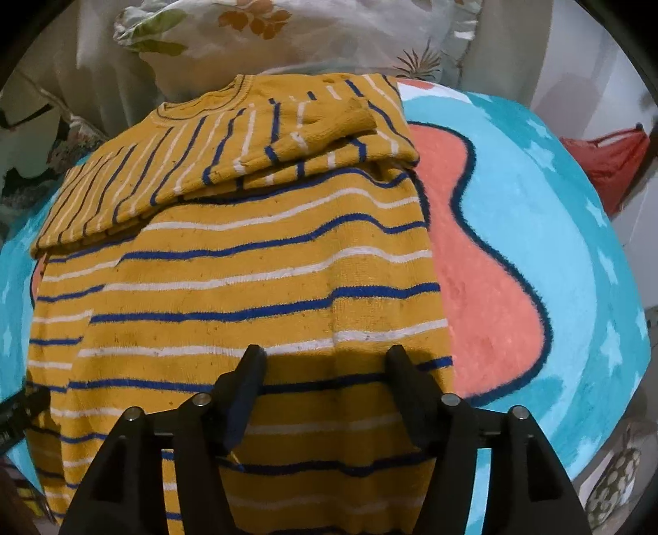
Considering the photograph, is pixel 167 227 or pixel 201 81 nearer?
pixel 167 227

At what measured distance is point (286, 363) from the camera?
0.116 m

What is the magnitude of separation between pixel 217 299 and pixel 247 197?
2.77 inches

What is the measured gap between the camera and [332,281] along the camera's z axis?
12.9 centimetres

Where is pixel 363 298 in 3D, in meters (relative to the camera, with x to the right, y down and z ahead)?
(0.018, 0.007, 0.121)

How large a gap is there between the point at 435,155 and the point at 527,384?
0.192 meters

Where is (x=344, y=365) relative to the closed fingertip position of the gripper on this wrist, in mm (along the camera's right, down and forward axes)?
(8, 1, -19)

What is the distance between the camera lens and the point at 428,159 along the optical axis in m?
0.184

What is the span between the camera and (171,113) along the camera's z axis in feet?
0.745

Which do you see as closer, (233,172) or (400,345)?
(400,345)

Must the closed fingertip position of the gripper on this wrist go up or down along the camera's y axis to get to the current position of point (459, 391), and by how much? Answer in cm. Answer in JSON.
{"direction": "down", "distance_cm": 2.2}

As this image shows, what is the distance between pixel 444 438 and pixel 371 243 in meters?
0.099

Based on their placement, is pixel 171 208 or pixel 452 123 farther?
pixel 452 123

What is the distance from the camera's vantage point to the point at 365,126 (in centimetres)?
15.2

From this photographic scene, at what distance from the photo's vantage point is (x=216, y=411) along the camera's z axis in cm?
7.0

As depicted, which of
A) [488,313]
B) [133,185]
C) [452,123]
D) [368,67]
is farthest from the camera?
[368,67]

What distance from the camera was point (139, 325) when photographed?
120mm

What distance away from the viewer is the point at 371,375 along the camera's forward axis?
0.107 metres

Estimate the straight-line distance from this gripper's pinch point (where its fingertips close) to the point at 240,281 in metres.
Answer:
0.061

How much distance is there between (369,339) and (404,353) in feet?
0.062

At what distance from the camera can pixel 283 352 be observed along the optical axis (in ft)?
0.387

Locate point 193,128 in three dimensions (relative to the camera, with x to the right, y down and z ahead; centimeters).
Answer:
(-12.0, -14.1, 17.6)

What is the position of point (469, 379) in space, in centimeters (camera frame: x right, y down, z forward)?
(7.9, 5.3, 11.4)

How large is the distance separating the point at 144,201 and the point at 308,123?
0.131 metres

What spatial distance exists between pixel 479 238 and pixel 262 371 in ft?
0.523

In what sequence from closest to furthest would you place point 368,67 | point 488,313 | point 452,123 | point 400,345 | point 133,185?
point 400,345
point 488,313
point 133,185
point 452,123
point 368,67

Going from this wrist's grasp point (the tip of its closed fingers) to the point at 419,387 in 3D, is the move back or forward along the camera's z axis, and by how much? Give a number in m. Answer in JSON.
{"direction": "back", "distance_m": 0.049}
